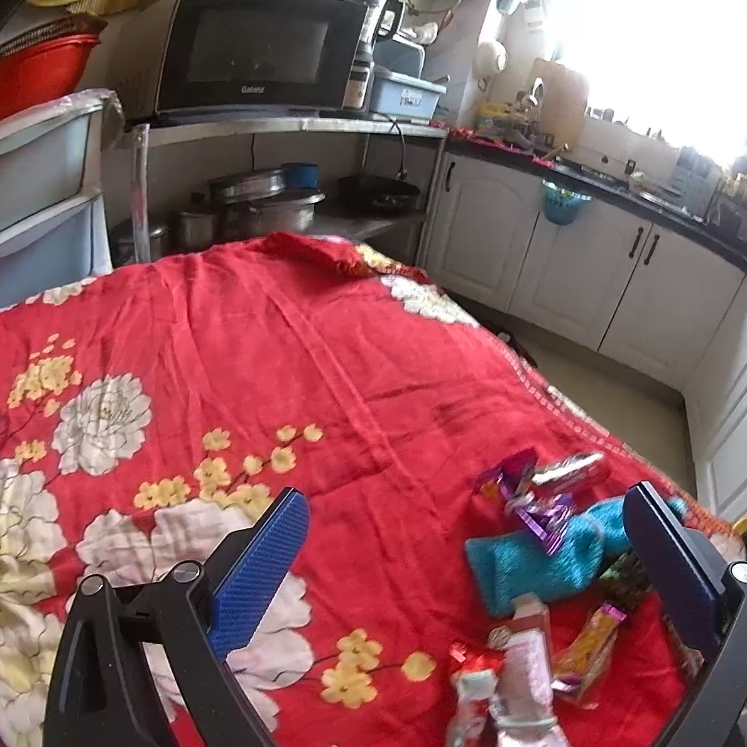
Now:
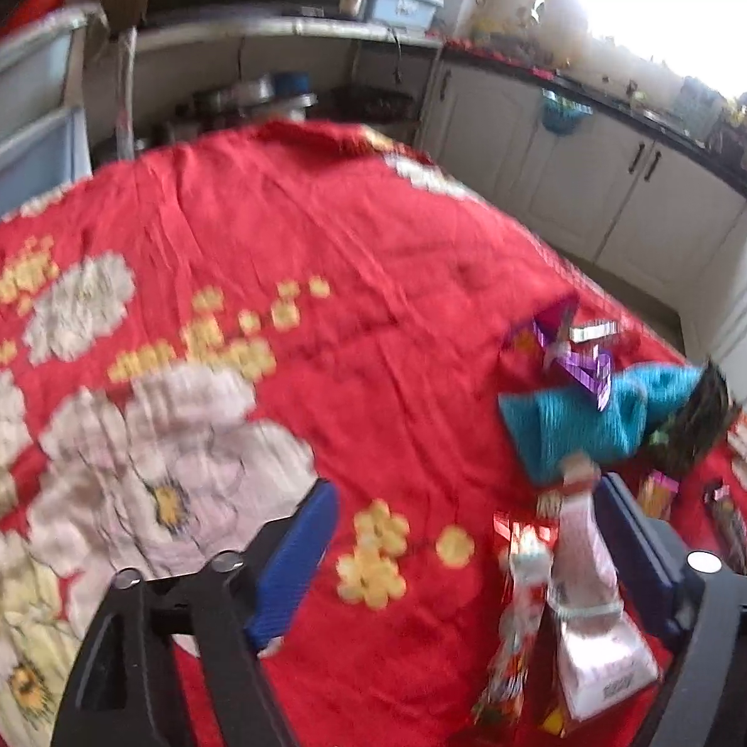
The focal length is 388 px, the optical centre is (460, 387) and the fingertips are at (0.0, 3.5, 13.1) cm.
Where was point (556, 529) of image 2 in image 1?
[502, 657]
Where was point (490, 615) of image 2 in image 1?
[441, 721]
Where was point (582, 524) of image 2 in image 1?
[524, 655]
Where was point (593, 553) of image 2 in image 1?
[529, 679]
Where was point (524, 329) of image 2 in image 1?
[491, 477]
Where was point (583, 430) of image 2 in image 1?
[535, 572]
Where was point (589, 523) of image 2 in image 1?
[530, 654]
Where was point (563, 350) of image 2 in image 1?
[522, 499]
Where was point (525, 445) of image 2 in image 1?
[484, 584]
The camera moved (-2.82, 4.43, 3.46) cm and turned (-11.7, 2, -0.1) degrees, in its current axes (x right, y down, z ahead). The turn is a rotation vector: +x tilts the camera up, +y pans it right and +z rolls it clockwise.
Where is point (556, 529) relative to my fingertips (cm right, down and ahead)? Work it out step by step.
Same point in image 1: (502, 657)
Lens distortion: noticeable, but triangulation still works here
Without the rotation = (502, 657) rotated by (11.7, -2, 0.1) degrees = (484, 552)
Shift in x = 484 - 556 = -72 px
Pixels from centre = 484 - 460 = 24 px
Depth = (focal length · move right - pixels from centre · move ahead) / shift = (388 · (-2.82) - 24 · 3.46) / (-72) = (-1094.16 - 83.04) / (-72) = -1177.2 / (-72) = 16.4 cm
Right of the camera ≈ 4.4 cm
Down from the camera ≈ 6.4 cm
Offset = (right, down, depth) - fingertips = (4.4, 6.4, 16.4) - (0.0, 3.5, 13.1) = (4.4, 2.9, 3.3) cm
Is that point where the fingertips would close? no
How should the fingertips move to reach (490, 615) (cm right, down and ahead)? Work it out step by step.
Same point in image 1: (441, 721)
Lens distortion: too large to triangulate
Depth ≈ 14.9 cm
Right of the camera ≈ 1.3 cm
Down from the camera ≈ 10.0 cm
Offset = (right, down, depth) - fingertips = (1.3, 10.0, 14.9) - (0.0, 3.5, 13.1) = (1.3, 6.5, 1.8) cm
Is that point where the fingertips would close? no
